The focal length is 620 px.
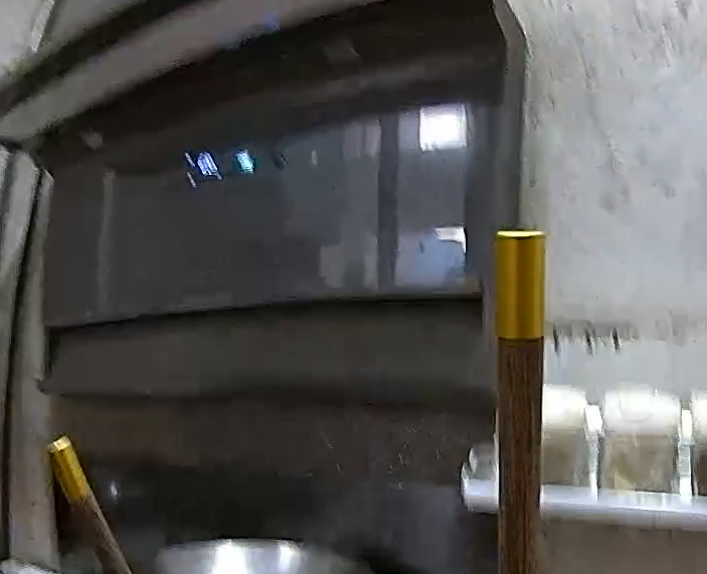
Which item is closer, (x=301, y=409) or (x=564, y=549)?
(x=564, y=549)

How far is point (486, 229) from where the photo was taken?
0.69 meters

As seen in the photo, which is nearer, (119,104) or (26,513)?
(119,104)

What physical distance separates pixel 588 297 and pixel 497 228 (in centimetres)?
13.0

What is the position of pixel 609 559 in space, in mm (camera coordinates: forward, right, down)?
(597, 282, 299)

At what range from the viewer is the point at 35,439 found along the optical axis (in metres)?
1.19

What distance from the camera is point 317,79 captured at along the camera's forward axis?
80.2 cm

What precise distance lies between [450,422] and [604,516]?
0.842 ft

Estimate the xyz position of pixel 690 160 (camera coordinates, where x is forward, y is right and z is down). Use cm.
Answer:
(63.3, 37.0, -16.7)

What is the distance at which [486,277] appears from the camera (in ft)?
2.22

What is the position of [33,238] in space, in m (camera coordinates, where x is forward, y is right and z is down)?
(1.287, -0.733, -0.155)

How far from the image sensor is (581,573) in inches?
24.01

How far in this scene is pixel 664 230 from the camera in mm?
636

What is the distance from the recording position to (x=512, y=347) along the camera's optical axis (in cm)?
7.8

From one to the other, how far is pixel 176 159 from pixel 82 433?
529 mm

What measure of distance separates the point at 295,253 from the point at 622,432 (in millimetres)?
466

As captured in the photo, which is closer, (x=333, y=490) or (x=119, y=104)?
(x=333, y=490)

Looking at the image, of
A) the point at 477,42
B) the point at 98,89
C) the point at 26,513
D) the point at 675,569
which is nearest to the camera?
the point at 675,569

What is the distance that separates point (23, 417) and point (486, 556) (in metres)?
1.06

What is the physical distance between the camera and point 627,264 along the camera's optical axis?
651 mm

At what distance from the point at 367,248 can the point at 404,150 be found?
0.13 m

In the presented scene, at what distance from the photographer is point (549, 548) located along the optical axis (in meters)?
0.63

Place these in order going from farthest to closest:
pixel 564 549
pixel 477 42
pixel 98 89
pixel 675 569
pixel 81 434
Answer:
pixel 81 434 > pixel 98 89 > pixel 477 42 > pixel 564 549 > pixel 675 569
